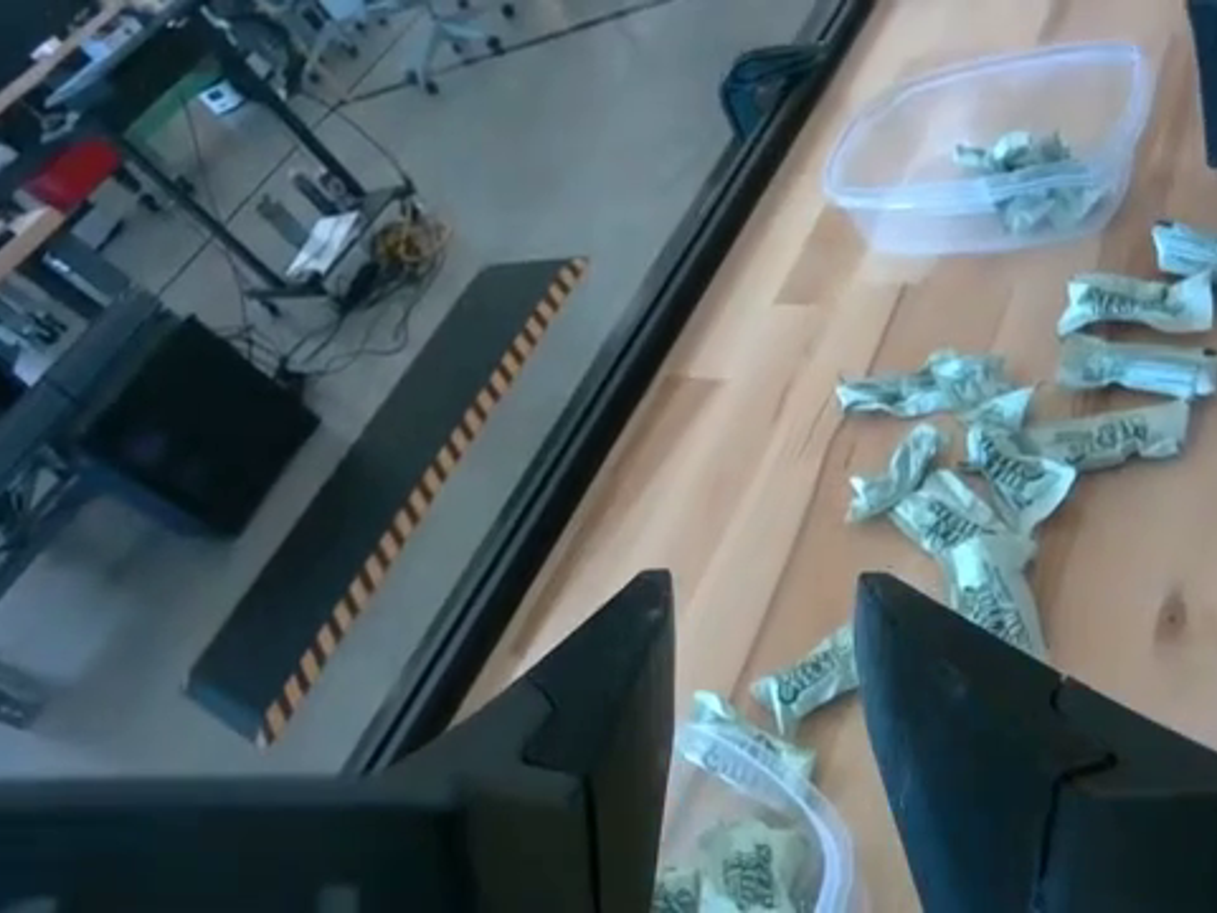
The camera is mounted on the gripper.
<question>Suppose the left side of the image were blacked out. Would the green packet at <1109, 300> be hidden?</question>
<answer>no</answer>
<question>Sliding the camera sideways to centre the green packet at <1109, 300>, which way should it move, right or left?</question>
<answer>right</answer>
